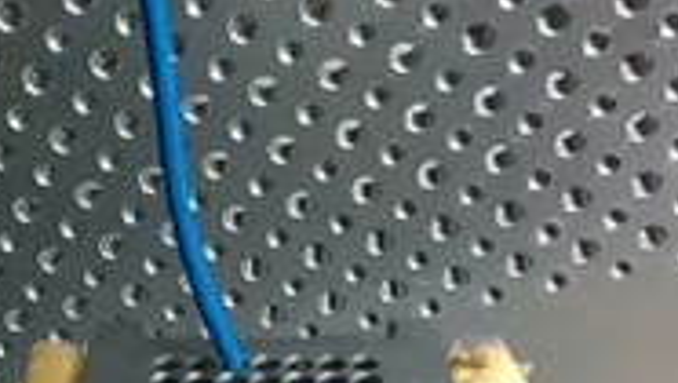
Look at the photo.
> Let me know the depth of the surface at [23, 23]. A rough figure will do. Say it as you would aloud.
two hundred ninety-one millimetres
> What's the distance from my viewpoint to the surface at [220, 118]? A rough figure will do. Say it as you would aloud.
three hundred eleven millimetres
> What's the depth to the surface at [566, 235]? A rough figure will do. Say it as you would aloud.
three hundred forty-three millimetres
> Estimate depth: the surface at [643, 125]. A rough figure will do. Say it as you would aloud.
three hundred twenty-six millimetres
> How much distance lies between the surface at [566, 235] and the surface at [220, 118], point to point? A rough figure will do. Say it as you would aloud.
one hundred thirteen millimetres
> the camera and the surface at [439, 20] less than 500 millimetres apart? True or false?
true
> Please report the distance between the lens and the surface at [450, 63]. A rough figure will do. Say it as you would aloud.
three hundred seven millimetres
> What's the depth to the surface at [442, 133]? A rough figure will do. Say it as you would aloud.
three hundred nineteen millimetres
